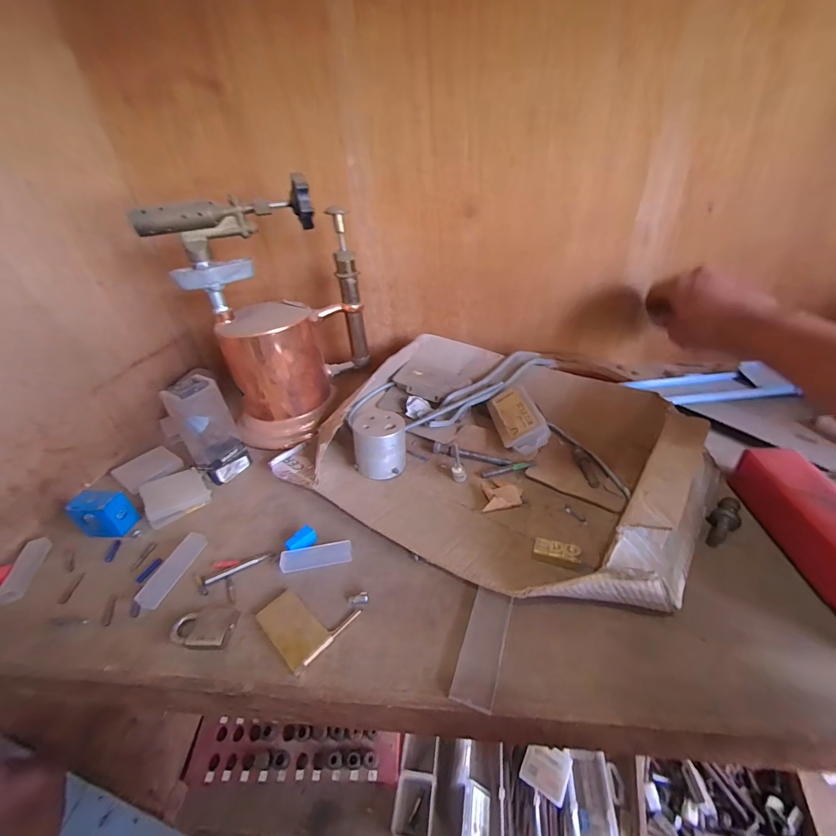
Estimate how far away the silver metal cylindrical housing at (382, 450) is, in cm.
36.7
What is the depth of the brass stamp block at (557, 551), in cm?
28.0
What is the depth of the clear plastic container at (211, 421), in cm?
38.0
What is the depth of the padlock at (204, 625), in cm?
26.2
